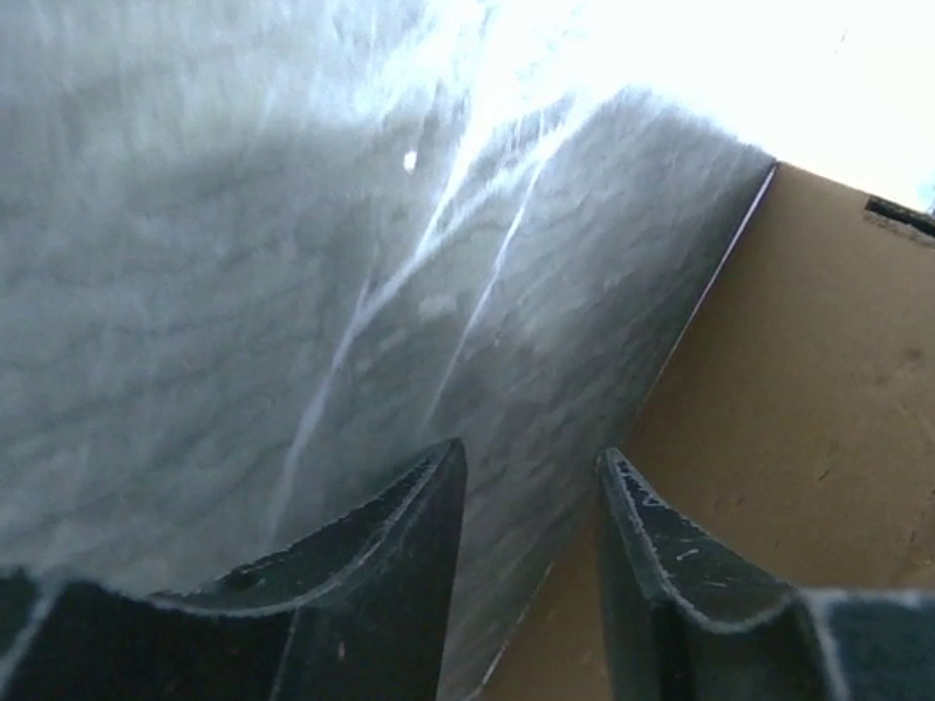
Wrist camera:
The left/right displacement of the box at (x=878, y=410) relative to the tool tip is 85 mm to the right.
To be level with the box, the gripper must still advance 19 mm.
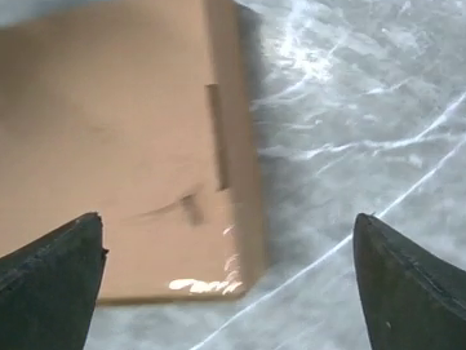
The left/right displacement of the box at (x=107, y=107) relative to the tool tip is 76 mm to the left.
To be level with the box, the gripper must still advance 135 mm.
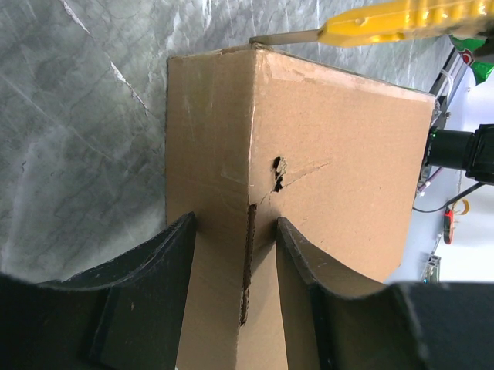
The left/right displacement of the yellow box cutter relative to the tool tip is 48 mm to the right.
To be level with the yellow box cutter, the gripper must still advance 6 mm.
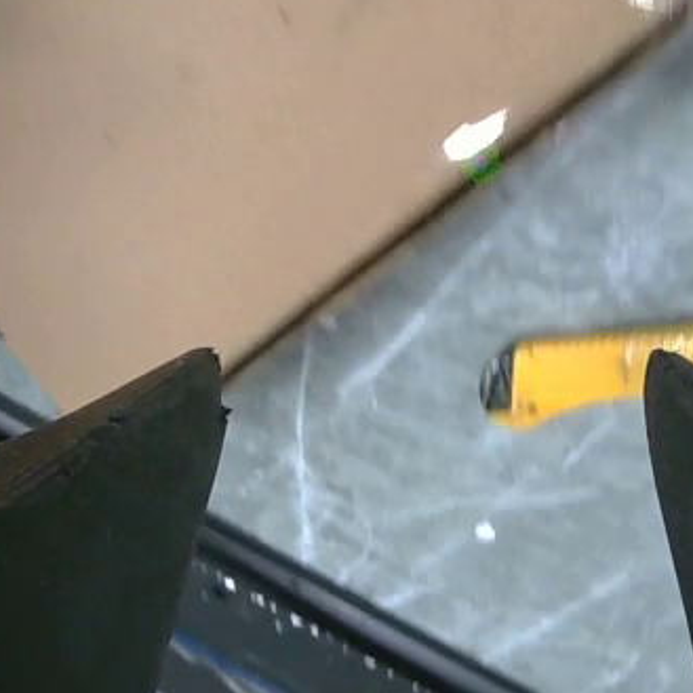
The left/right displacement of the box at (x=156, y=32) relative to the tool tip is 77 mm to the left.
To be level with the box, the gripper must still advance 108 mm.
